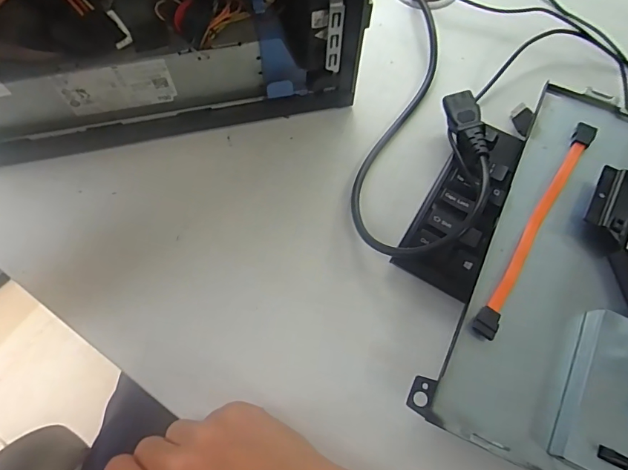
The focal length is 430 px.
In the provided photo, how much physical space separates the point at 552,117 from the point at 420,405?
23.3 centimetres

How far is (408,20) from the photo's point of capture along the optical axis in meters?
0.407

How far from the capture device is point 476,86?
37.5 cm

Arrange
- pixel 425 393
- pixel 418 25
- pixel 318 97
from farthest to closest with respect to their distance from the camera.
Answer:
pixel 418 25
pixel 318 97
pixel 425 393

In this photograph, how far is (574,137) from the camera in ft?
1.031

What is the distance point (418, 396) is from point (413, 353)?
1.23 inches

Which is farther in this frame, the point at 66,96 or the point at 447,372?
the point at 66,96

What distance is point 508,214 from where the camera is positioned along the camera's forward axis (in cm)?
29.5

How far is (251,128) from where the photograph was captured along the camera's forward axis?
0.359 metres

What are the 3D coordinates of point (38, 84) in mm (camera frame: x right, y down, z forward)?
(-189, -104, 294)

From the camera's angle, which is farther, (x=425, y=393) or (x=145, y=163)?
(x=145, y=163)

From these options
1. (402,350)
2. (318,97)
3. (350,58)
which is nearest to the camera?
(402,350)

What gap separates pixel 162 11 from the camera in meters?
0.297

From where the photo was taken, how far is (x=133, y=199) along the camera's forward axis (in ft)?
1.103

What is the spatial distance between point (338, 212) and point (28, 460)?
1.425 ft

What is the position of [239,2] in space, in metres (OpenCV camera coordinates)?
(-0.052, -0.162, 0.297)

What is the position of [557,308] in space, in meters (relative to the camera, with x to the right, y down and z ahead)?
(0.164, 0.050, 0.288)

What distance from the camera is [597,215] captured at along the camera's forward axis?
28.2 cm

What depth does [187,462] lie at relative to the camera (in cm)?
21.1

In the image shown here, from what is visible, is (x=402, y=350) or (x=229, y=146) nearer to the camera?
(x=402, y=350)

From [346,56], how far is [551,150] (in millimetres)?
165

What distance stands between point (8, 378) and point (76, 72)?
1.013 m

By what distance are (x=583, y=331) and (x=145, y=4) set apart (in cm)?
36.8
